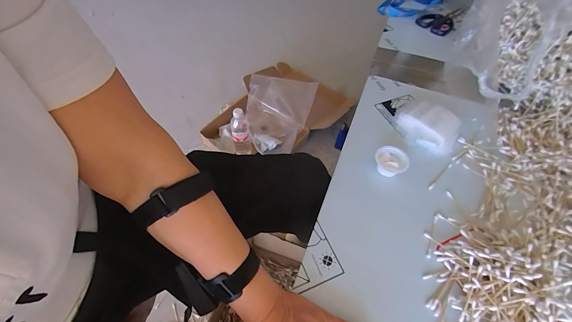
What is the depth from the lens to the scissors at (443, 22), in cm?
75.6
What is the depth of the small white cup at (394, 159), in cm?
46.0
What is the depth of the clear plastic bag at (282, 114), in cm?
106.9
